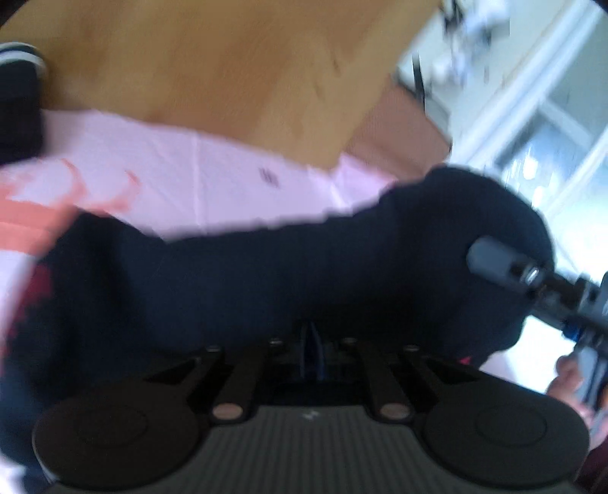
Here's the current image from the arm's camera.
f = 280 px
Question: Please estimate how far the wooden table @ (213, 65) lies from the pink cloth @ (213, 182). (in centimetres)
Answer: The pink cloth @ (213, 182) lies at a distance from the wooden table @ (213, 65) of about 18 cm.

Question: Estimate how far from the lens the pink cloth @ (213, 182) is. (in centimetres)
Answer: The estimated depth of the pink cloth @ (213, 182) from the camera is 32 cm.

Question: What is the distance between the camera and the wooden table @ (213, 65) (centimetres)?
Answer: Seen from the camera, the wooden table @ (213, 65) lies at a depth of 31 cm.

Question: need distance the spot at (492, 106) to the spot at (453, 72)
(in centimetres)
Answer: The direct distance between the spot at (492, 106) and the spot at (453, 72) works out to 27 cm.

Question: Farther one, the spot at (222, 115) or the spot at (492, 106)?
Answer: Checking the spot at (222, 115) against the spot at (492, 106), the farther from the camera turns out to be the spot at (492, 106).

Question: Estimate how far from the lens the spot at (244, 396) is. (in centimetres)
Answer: Relative to the camera, the spot at (244, 396) sits at a depth of 6 cm.

